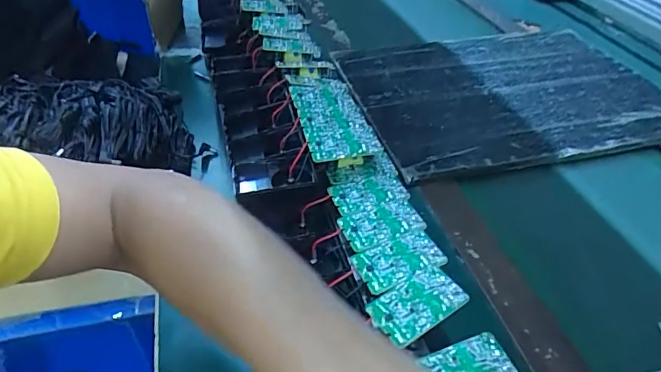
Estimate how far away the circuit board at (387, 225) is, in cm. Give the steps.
Edge pixels: (345, 237), (416, 212)
Physical span ~ 6.1 cm
Apparent span = sqrt((416 - 345)**2 + (237 - 212)**2) = 75 px
Focal length ~ 460 px
Distance = focal length * physical span / apparent span = 460 * 6.1 / 75 = 37.4 cm
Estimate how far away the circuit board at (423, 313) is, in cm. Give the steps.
Edge pixels: (379, 330), (451, 279)
Physical span ~ 6.0 cm
Apparent span = sqrt((451 - 379)**2 + (330 - 279)**2) = 88 px
Distance = focal length * physical span / apparent span = 460 * 6.0 / 88 = 31.4 cm
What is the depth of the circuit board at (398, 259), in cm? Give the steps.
Edge pixels: (357, 278), (434, 243)
Physical span ~ 6.3 cm
Apparent span = sqrt((434 - 357)**2 + (278 - 243)**2) = 85 px
Distance = focal length * physical span / apparent span = 460 * 6.3 / 85 = 34.1 cm
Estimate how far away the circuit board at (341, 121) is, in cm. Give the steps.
Edge pixels: (330, 80), (355, 157)
Physical span ~ 7.9 cm
Apparent span = sqrt((355 - 330)**2 + (157 - 80)**2) = 81 px
Distance = focal length * physical span / apparent span = 460 * 7.9 / 81 = 44.9 cm
